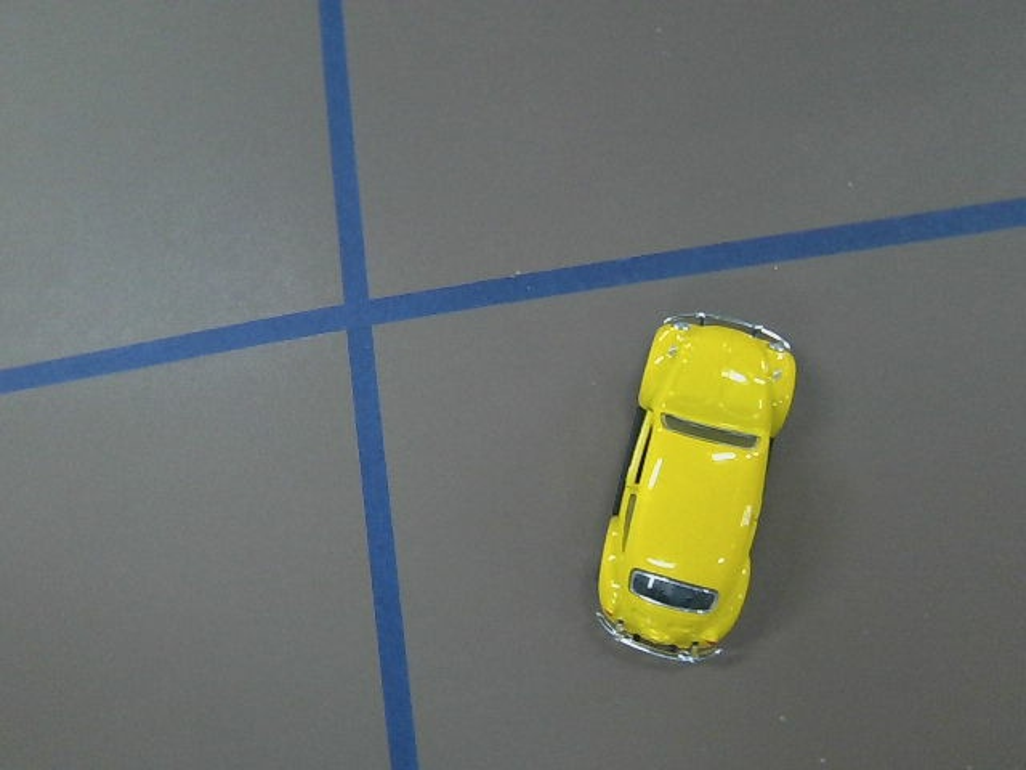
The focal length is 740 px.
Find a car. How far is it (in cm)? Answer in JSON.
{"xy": [717, 377], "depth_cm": 23.7}
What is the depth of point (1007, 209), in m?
0.254
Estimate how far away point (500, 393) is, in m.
0.271
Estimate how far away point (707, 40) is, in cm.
27.5
